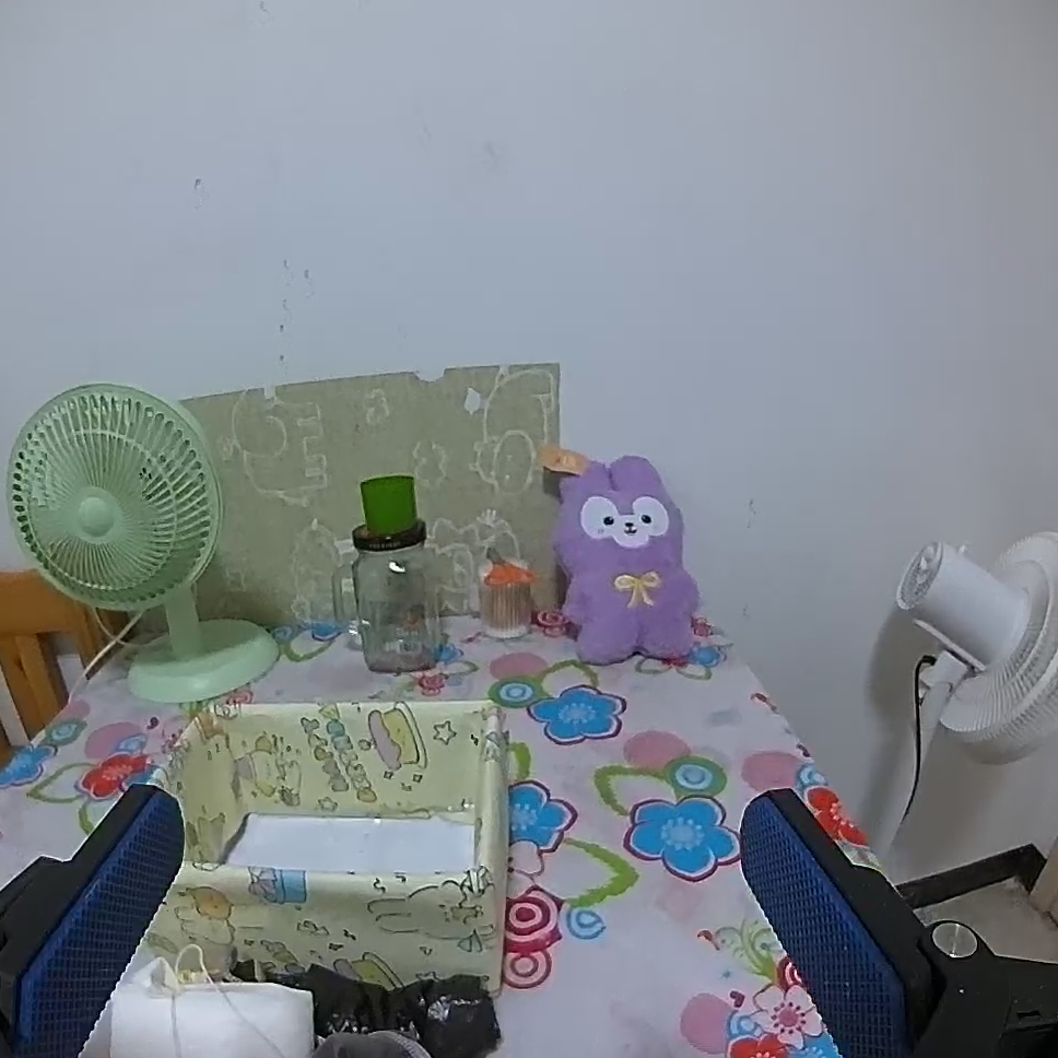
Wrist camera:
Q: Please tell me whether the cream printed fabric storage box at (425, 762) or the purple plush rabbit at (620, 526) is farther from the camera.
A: The purple plush rabbit is more distant.
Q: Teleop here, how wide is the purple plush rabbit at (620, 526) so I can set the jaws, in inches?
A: roughly 4.8 in
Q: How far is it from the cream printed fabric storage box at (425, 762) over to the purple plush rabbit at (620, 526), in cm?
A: Best guess: 35.1 cm.
